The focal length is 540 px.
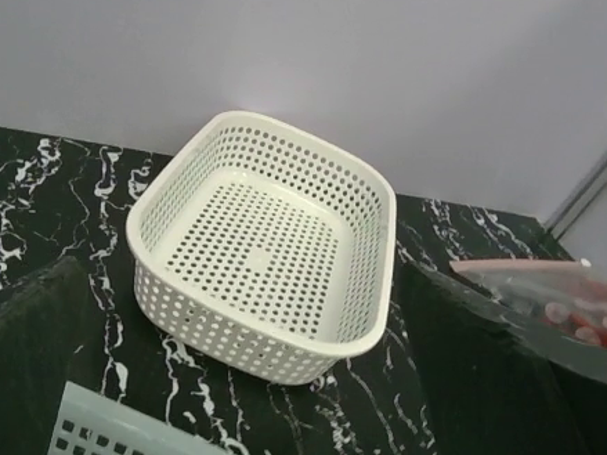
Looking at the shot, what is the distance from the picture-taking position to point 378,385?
53.6 centimetres

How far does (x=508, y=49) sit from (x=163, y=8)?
0.465 m

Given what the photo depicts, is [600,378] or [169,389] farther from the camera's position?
[169,389]

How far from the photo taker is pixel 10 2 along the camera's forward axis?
0.520 m

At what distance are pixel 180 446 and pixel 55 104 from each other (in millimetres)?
471

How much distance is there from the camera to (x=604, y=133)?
922mm

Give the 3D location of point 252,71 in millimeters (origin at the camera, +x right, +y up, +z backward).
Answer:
(-64, 194, -658)

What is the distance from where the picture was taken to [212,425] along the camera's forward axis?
0.428m

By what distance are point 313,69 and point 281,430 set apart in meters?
0.435

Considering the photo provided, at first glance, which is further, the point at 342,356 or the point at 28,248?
the point at 28,248

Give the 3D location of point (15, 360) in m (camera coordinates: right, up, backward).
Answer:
(-0.055, -0.026, -0.100)

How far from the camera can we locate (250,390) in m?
0.469

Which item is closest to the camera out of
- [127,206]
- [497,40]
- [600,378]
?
[600,378]

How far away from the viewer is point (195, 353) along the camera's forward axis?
0.474m

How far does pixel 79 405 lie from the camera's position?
0.284m

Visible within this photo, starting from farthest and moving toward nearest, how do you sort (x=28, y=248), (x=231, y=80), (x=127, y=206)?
(x=231, y=80), (x=127, y=206), (x=28, y=248)

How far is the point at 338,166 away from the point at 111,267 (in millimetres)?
316

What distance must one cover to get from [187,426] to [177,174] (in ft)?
0.833

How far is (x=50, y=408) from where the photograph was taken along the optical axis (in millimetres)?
115

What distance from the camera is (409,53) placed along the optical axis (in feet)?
2.319

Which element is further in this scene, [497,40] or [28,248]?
[497,40]

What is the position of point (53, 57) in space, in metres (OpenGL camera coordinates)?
(-0.280, 0.191, -0.572)

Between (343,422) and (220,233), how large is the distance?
9.52 inches
